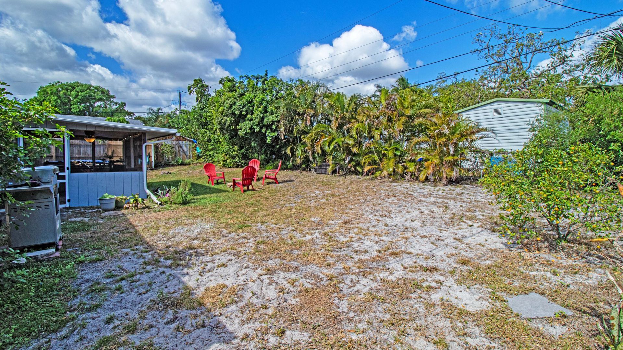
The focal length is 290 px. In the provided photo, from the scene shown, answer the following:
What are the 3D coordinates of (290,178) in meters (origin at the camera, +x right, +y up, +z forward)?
(-0.95, -0.15, 12.93)

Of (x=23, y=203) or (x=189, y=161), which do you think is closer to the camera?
(x=23, y=203)

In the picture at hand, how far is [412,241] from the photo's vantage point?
465 centimetres

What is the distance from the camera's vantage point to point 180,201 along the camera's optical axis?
7.57 meters

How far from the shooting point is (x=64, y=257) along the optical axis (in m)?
3.85

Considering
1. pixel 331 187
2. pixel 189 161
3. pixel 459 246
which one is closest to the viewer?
pixel 459 246

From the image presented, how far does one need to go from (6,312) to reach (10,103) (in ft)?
6.11

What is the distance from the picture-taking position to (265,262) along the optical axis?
3.86 m

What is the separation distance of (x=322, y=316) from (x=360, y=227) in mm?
2965

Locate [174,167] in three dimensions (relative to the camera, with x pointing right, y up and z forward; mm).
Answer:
(-9470, 549, 19938)

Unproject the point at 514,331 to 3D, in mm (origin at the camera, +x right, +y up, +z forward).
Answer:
(1652, -1274, 2354)

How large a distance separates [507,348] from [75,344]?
3291 mm

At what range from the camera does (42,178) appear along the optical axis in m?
3.82

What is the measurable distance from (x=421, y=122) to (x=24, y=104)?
34.9 feet

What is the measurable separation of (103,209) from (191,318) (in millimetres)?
5711

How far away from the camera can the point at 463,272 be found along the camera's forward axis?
3.48 metres

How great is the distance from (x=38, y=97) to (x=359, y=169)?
4167 cm

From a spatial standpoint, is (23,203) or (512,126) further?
(512,126)

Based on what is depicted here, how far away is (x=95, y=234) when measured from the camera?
16.1ft

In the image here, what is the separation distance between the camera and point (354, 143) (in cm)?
1272

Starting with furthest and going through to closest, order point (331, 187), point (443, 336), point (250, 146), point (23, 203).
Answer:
1. point (250, 146)
2. point (331, 187)
3. point (23, 203)
4. point (443, 336)

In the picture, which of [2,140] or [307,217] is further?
[307,217]

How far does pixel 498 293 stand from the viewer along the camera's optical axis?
2.95 metres
